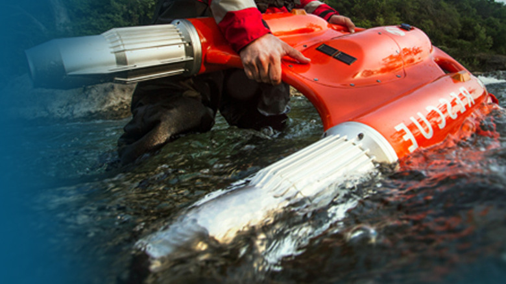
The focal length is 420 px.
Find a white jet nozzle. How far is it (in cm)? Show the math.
Pixel: (117, 56)
Edges: (29, 66), (200, 45)
Size in the image = √((200 − 29)² + (66 − 45)²) = 172 px
Physical size ≈ 38.2 cm
Depth = focal length × physical size ÷ size in the image = 420 × 38.2 ÷ 172 = 93.3 cm
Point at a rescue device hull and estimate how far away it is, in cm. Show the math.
Pixel: (338, 81)
Edges: (36, 81), (493, 107)
Size in the image = √((493 − 36)² + (107 − 81)²) = 458 px
Physical size ≈ 100.0 cm
Depth = focal length × physical size ÷ size in the image = 420 × 100.0 ÷ 458 = 91.7 cm
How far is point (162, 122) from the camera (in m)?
1.054
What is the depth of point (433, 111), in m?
0.856
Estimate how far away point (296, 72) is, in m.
0.984
